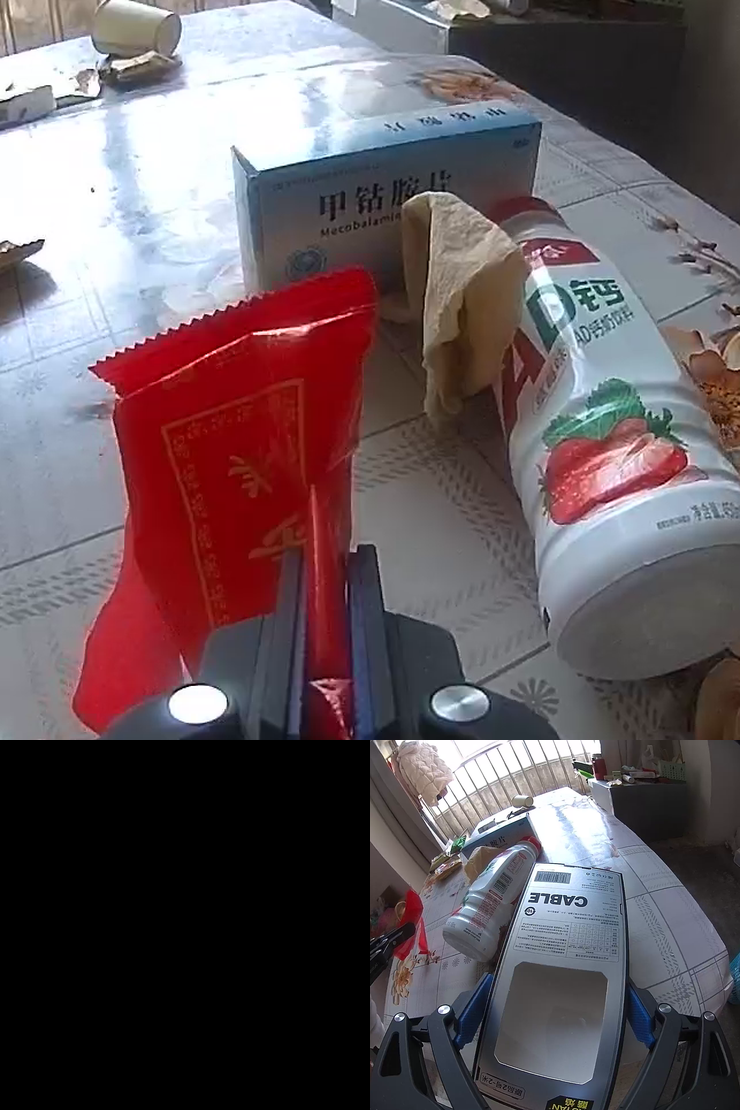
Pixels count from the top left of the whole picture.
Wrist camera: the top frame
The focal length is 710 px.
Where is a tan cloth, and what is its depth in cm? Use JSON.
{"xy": [460, 299], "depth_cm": 20.4}
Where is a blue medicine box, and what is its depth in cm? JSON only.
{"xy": [386, 182], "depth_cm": 26.6}
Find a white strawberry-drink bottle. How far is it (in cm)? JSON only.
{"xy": [616, 470], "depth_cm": 16.3}
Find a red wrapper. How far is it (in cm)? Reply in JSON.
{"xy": [245, 435], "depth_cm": 12.8}
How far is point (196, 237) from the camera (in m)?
0.342
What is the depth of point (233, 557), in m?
0.128
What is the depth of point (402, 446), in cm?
24.6
